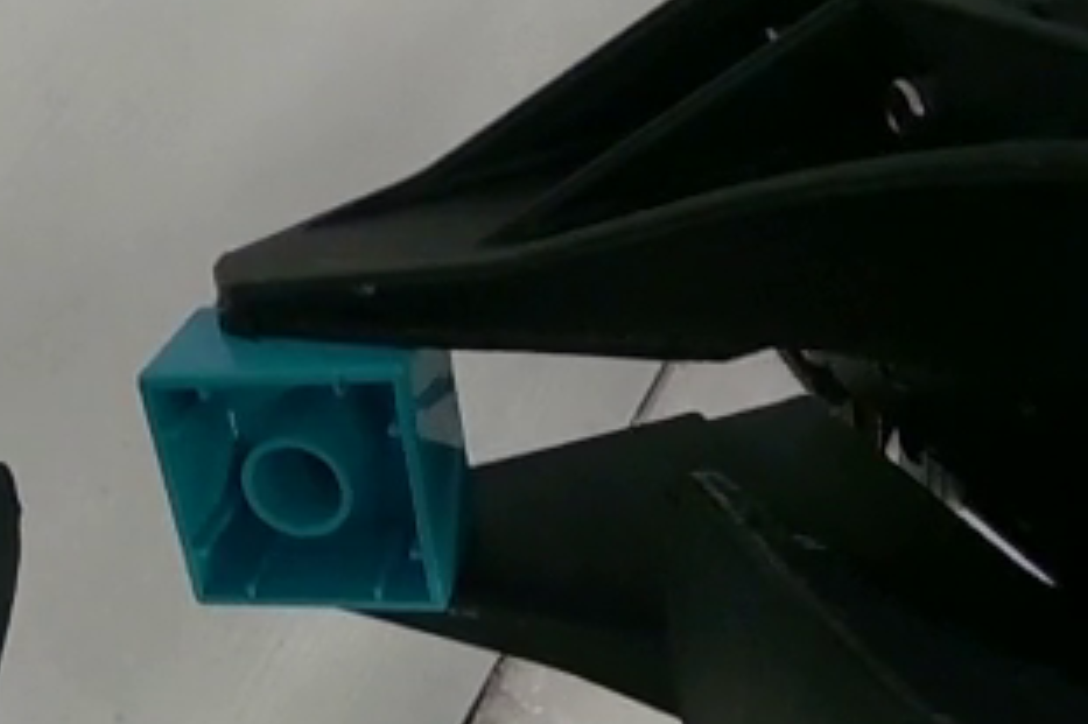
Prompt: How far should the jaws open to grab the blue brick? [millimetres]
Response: roughly 36 millimeters

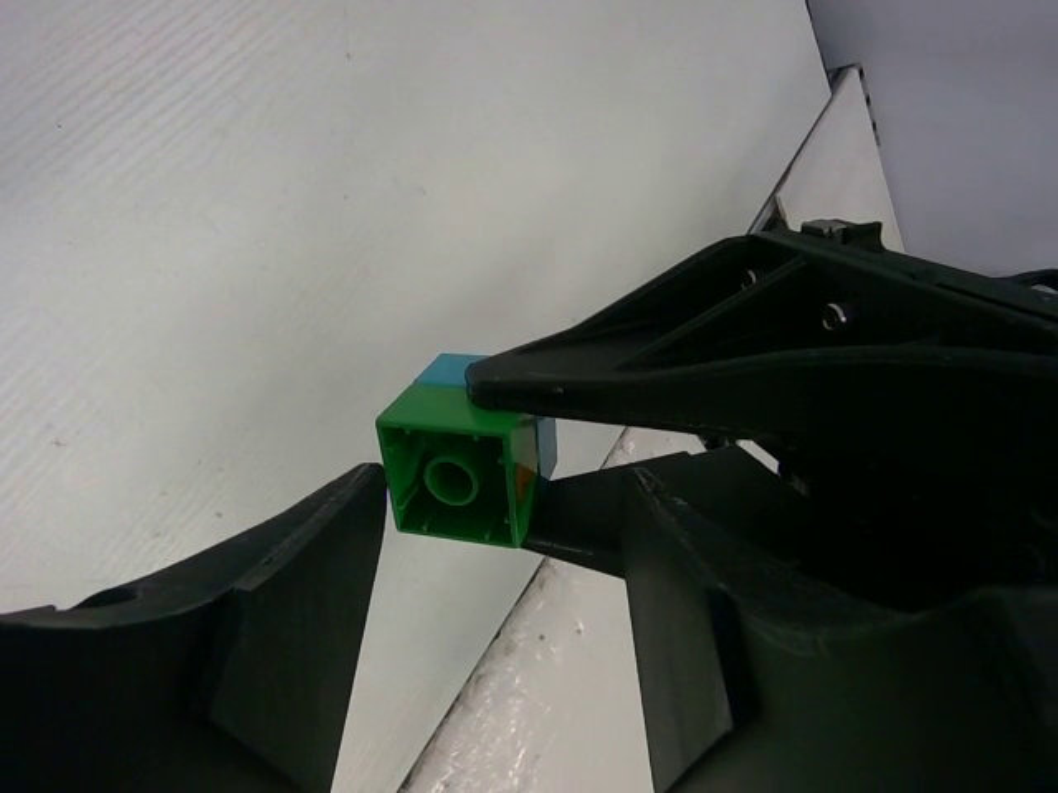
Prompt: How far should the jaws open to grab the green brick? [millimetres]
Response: roughly 36 millimeters

